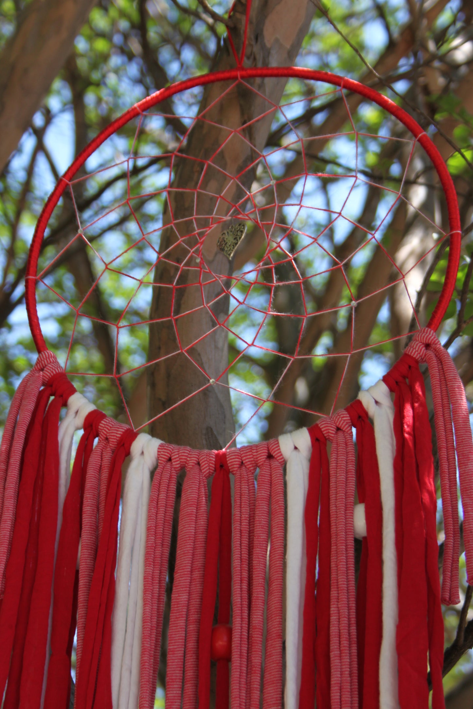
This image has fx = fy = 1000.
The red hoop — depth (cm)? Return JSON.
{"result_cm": 73.0}
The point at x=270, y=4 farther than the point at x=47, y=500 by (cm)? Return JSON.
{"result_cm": 13.6}
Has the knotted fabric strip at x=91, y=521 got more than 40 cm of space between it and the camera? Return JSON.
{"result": true}
